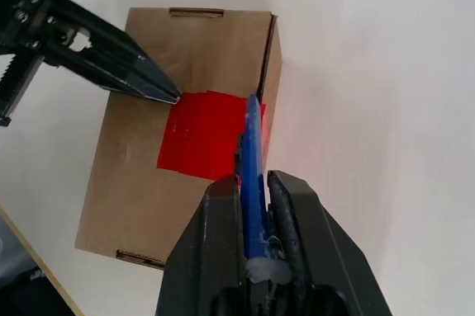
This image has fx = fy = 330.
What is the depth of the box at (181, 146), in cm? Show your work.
True size ≈ 13.3 cm
Edges: (153, 266), (214, 9)
Size in the image = √((214 - 153)² + (266 - 9)²) = 264 px
Depth = focal length × true size / size in the image = 330 × 13.3 / 264 = 16.6 cm
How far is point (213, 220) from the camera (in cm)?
6.9
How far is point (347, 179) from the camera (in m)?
0.215
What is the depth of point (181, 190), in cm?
15.6
